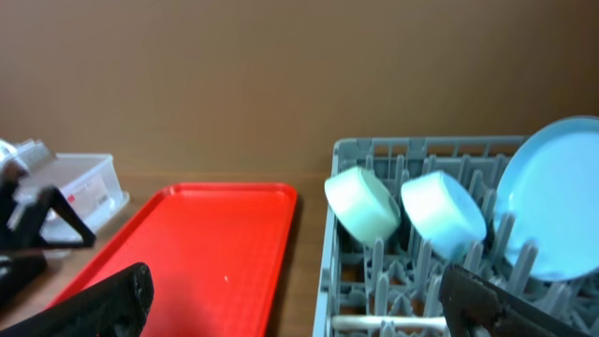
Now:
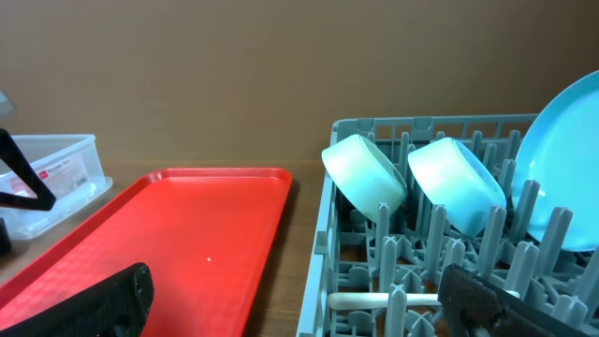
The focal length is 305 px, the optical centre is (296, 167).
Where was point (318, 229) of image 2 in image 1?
[323, 263]
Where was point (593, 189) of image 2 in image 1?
[560, 222]
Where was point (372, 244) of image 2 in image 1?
[369, 265]
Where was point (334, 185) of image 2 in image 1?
[336, 217]
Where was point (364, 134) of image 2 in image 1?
[363, 158]
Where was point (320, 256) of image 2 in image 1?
[325, 294]
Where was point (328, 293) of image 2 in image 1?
[332, 315]
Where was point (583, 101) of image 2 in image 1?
[556, 142]
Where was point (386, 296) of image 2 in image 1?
[379, 320]
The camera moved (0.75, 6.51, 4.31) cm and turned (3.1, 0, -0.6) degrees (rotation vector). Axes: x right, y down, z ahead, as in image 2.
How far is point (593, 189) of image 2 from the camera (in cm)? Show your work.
Match in image 1: (560, 222)
Lens distortion: small
Without the rotation = (560, 222) rotated by (-3.1, 0, 0.6) degrees = (562, 242)
Disparity in y = 242 - 189 = 53 px
Pixels from centre = 242 - 167 = 75 px
Depth = (focal length × move down - pixels from centre × move ahead) / disparity = (305 × 6.51 - 75 × 4.31) / 53 = (1985.55 - 323.25) / 53 = 1662.3 / 53 = 31.4 cm
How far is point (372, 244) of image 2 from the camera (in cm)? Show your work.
Match in image 1: (369, 265)
Lens distortion: small
Without the rotation = (369, 265) rotated by (-3.1, 0, 0.6) degrees = (369, 284)
Disparity in y = 284 - 244 = 40 px
Pixels from centre = 284 - 167 = 117 px
Depth = (focal length × move down - pixels from centre × move ahead) / disparity = (305 × 6.51 - 117 × 4.31) / 40 = (1985.55 - 504.27) / 40 = 1481.28 / 40 = 37.0 cm
